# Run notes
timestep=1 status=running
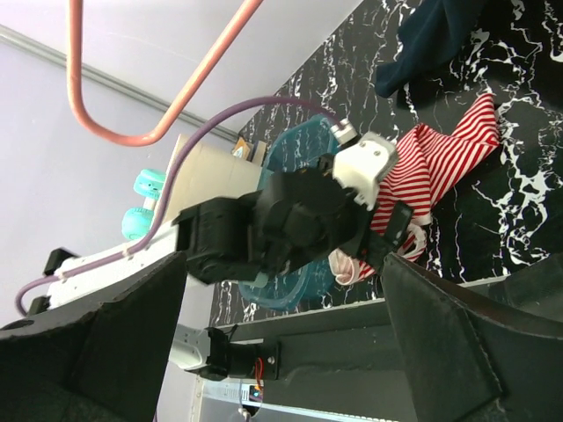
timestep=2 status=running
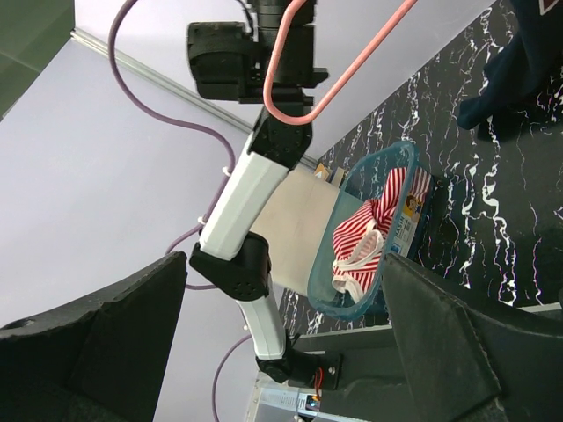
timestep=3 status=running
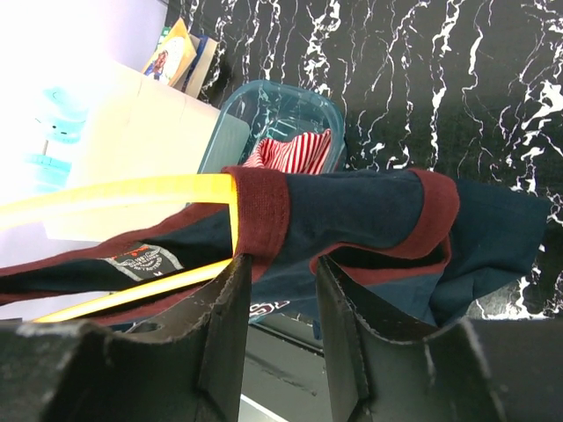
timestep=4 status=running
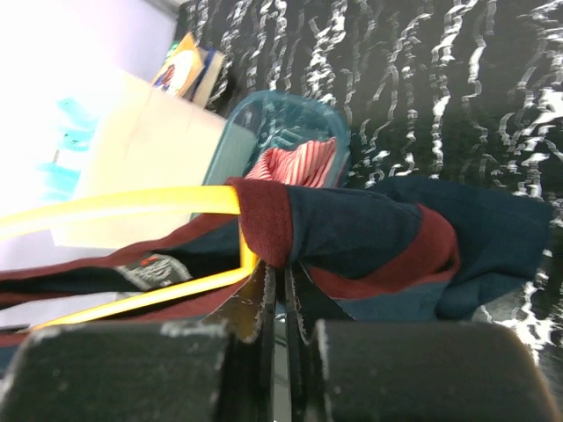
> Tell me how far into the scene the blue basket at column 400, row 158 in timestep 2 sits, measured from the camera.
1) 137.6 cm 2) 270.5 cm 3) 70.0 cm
3) 70.0 cm
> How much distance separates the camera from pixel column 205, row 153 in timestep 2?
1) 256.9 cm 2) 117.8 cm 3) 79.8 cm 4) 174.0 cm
2) 117.8 cm
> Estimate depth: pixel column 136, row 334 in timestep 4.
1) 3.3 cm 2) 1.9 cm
1) 3.3 cm
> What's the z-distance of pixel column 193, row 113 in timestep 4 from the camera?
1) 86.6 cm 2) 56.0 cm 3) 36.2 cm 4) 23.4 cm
2) 56.0 cm
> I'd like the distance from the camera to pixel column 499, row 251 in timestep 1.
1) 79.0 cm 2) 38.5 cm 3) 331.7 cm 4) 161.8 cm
2) 38.5 cm
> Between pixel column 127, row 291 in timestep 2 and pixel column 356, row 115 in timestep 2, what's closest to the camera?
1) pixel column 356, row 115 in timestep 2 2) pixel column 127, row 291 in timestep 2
2) pixel column 127, row 291 in timestep 2
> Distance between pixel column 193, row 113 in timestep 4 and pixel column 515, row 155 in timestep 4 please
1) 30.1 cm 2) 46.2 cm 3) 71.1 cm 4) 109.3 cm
2) 46.2 cm
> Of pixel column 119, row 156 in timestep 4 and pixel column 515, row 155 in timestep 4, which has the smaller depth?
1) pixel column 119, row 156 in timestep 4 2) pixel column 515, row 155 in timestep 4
2) pixel column 515, row 155 in timestep 4
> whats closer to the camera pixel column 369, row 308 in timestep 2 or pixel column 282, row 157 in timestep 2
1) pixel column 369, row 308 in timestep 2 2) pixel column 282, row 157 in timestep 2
2) pixel column 282, row 157 in timestep 2
